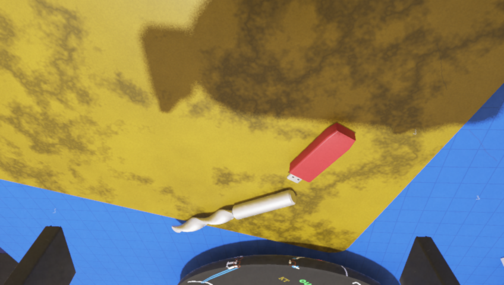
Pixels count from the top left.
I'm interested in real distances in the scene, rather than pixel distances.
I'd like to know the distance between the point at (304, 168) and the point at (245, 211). 55 mm
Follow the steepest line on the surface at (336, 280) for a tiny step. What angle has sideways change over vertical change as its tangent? 90 degrees
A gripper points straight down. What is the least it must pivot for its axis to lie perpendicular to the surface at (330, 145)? 0 degrees
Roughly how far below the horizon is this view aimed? 46 degrees
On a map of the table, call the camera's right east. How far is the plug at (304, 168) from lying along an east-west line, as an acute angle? 60 degrees
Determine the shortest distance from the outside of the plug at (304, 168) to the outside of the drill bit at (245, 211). 10 mm
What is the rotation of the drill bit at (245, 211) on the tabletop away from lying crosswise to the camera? 32 degrees
